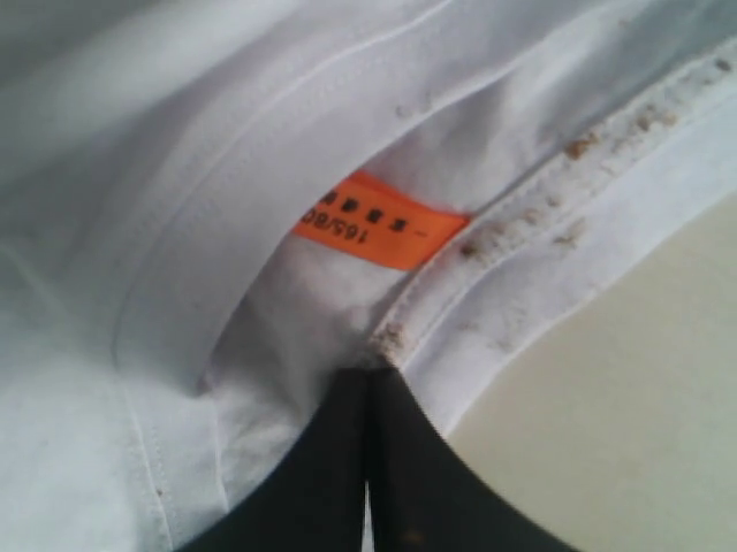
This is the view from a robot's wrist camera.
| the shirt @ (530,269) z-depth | 10.6 centimeters |
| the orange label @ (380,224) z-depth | 10.6 centimeters |
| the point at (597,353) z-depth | 10.6 centimeters |
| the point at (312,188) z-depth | 10.3 centimeters |
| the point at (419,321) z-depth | 11.0 centimeters |
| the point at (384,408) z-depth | 9.7 centimeters |
